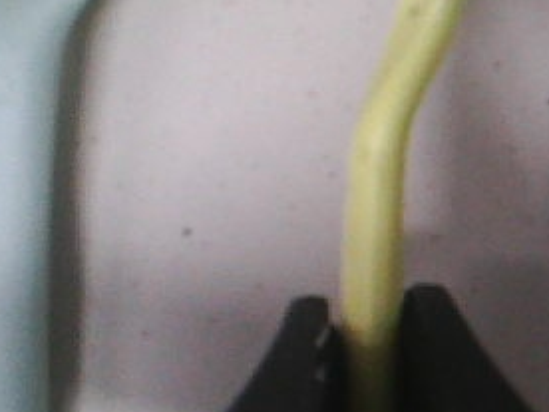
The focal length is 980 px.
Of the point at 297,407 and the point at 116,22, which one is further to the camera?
the point at 116,22

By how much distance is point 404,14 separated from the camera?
0.369 feet

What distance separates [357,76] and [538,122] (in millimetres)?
26

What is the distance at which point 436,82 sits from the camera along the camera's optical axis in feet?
0.432

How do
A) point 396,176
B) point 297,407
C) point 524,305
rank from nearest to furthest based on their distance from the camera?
point 297,407 → point 396,176 → point 524,305

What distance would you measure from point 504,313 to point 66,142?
0.065 m

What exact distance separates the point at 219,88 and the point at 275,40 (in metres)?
0.010

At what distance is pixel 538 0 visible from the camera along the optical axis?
128 mm

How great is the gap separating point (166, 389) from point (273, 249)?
2.5cm

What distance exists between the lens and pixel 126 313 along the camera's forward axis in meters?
0.141

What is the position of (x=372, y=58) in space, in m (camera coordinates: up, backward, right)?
(0.020, -0.132, 0.013)

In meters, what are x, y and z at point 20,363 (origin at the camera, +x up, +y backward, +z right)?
(-0.021, -0.140, -0.034)

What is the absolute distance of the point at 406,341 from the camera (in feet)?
0.342

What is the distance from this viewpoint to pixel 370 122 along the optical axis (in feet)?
0.366

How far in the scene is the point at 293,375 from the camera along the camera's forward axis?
0.095 metres

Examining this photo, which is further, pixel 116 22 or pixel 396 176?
pixel 116 22

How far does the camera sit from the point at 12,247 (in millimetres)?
139

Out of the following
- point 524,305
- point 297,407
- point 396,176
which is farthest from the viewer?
point 524,305

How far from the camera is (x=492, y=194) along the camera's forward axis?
0.132 m

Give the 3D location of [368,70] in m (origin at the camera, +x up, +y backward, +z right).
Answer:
(0.018, -0.133, 0.013)

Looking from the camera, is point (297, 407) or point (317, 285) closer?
point (297, 407)

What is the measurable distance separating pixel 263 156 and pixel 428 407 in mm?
55
